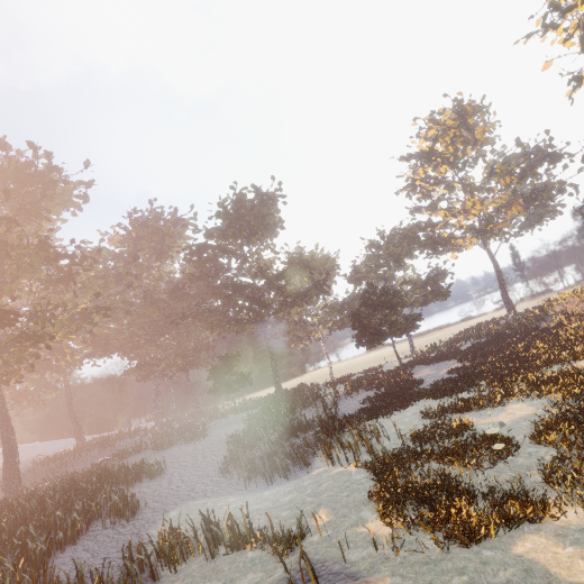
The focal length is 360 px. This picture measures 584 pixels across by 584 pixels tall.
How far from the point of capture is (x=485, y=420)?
15.5m

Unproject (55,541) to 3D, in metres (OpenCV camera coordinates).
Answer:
(-10.38, 10.97, 15.28)

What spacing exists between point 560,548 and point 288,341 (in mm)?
53398

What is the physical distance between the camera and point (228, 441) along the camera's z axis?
2914 centimetres

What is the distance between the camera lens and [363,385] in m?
32.8

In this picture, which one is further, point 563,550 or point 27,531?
point 27,531

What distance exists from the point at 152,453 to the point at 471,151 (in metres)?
55.3

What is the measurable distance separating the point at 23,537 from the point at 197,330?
42591 mm

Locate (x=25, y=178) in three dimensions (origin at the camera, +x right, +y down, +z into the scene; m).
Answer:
(-27.07, -11.51, 36.47)

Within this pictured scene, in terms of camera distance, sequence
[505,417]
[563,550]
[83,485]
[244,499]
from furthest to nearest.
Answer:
[83,485] > [244,499] > [505,417] > [563,550]

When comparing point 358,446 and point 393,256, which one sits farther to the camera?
point 393,256

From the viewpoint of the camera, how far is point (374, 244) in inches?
2288

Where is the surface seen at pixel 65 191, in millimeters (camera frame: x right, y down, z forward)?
(-26816, -11842, 42585)

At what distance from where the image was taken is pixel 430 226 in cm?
5071

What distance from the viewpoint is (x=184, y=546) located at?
11.8m

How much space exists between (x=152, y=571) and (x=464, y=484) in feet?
32.8

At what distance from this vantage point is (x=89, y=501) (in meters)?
19.6

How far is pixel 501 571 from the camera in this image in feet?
23.3

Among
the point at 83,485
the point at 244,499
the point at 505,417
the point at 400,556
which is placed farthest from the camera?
the point at 83,485

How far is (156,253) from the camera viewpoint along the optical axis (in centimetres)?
5844

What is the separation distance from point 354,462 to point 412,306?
127ft

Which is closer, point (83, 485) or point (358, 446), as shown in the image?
point (358, 446)

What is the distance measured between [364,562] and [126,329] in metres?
53.2
